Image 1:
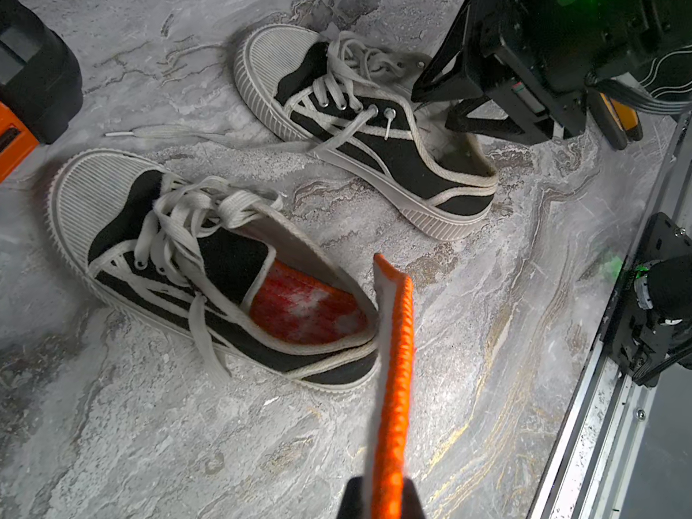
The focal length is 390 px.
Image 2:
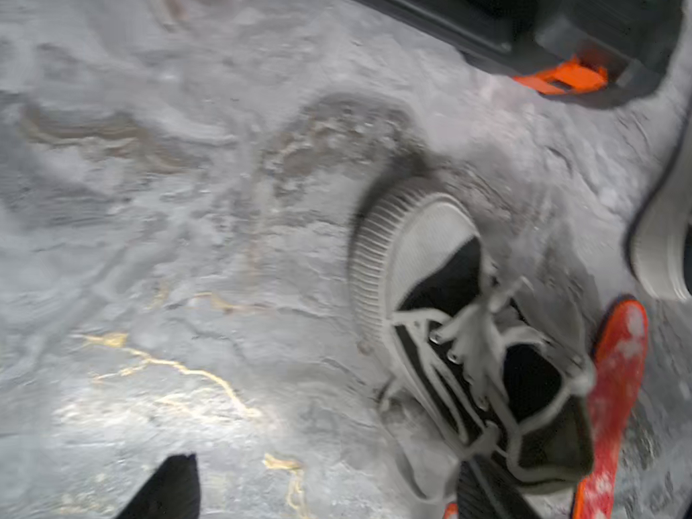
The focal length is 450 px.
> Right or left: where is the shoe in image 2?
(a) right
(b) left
a
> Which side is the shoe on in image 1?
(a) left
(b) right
a
